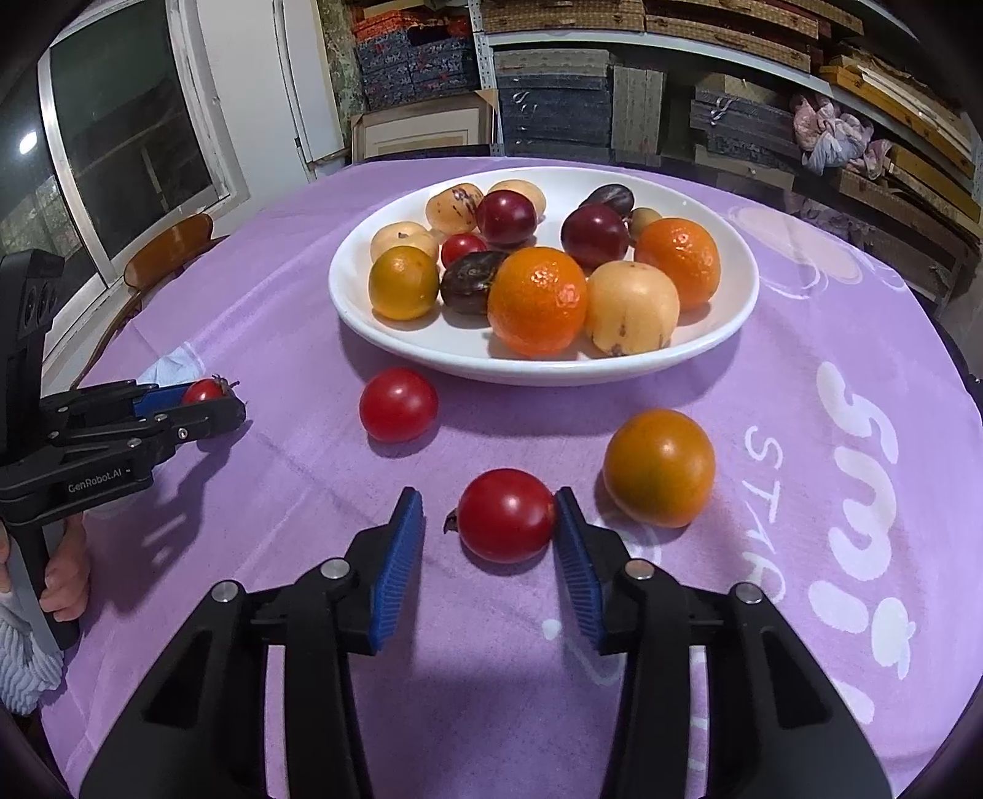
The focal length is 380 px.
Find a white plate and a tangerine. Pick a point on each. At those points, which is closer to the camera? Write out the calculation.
White plate: pixel (452, 342), depth ~ 18.2 cm
Tangerine: pixel (537, 298), depth ~ 13.9 cm
Compare the depths: 13.9 < 18.2
Closer to the camera: tangerine
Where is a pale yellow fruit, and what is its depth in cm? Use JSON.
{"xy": [633, 303], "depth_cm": 13.8}
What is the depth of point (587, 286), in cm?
14.6
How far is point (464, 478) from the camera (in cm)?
14.3
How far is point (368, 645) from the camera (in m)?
0.059
